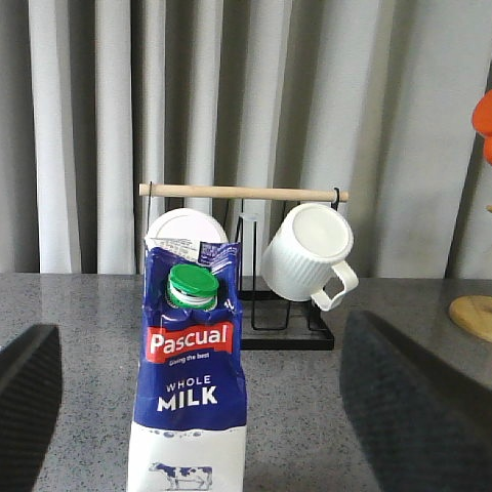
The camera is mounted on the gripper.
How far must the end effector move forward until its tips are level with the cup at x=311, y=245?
391 mm
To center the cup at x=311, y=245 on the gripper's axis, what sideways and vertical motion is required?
110 mm right and 134 mm down
